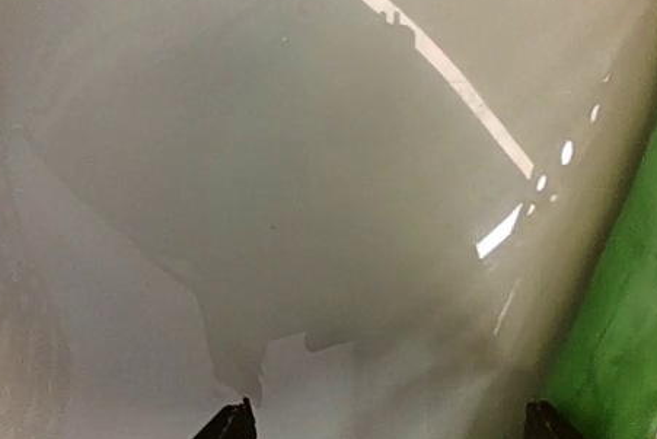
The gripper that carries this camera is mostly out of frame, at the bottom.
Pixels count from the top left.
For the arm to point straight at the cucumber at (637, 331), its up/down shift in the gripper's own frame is 3 cm up.
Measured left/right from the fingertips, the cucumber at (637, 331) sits 5 cm right.
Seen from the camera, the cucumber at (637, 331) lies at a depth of 8 cm.
